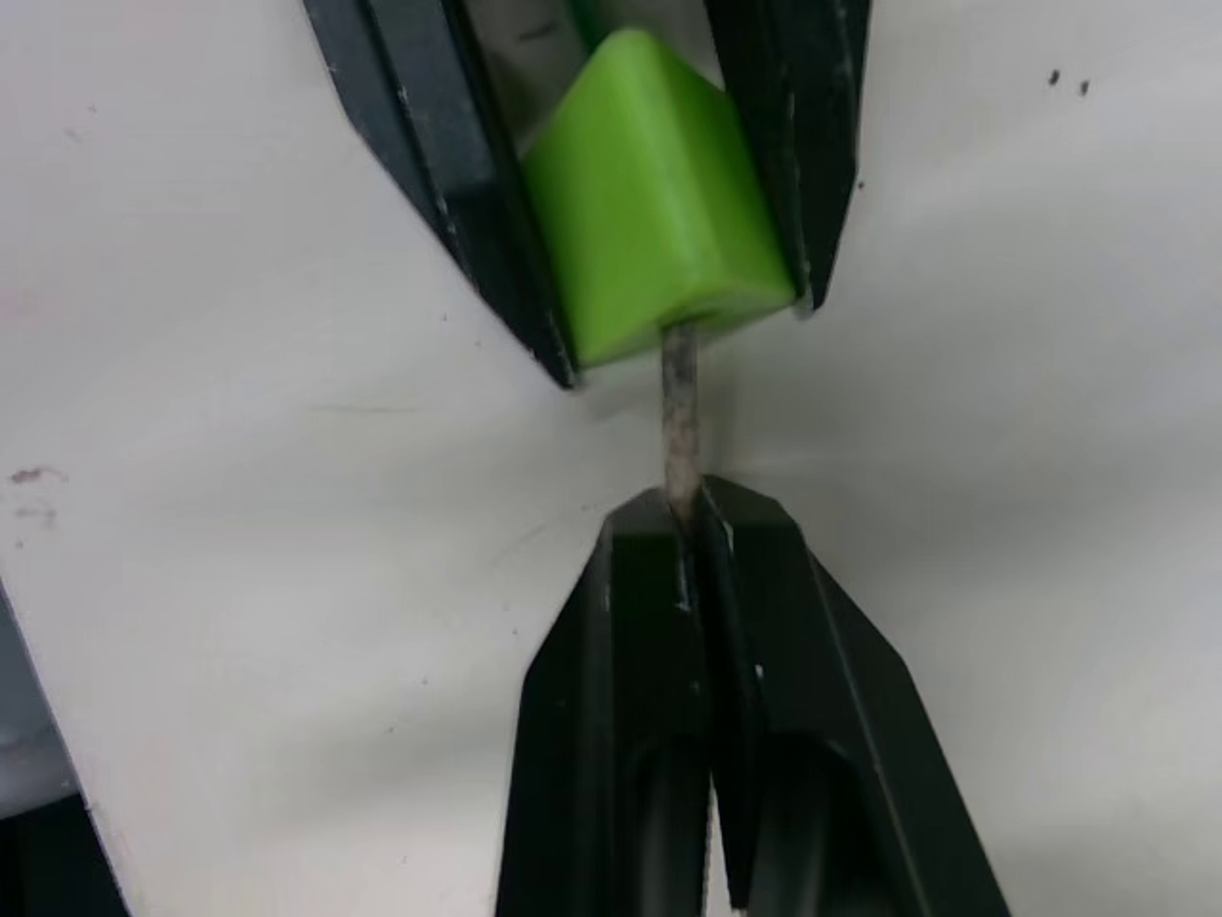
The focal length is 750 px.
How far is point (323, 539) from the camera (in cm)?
10.2
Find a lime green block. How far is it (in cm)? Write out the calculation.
Pixel: (652, 211)
Opposite edges: (604, 42), (684, 319)
Span in the image = √((684 − 604)² + (319 − 42)²) = 288 px
Real span ≈ 3.0 cm
Depth = focal length × real span / span in the image = 750 × 3.0 / 288 = 7.8 cm
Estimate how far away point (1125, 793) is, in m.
0.093
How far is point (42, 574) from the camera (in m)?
0.105
